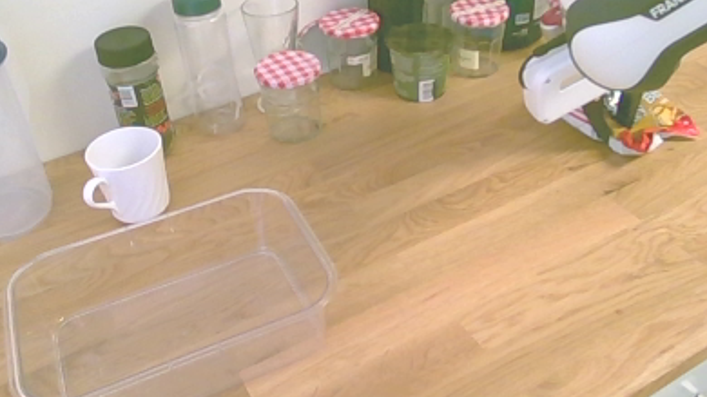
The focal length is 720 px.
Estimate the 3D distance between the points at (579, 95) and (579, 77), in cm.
2.3
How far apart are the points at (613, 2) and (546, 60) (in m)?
0.192
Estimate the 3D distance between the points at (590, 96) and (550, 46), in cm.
8.7
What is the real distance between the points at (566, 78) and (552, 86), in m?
0.019
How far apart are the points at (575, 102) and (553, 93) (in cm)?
3.7
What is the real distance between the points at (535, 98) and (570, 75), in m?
0.041
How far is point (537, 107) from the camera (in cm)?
75.6
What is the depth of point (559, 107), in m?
0.765
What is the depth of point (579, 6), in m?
0.575
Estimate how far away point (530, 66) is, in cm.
73.1
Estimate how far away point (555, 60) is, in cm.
73.1
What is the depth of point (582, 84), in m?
0.753
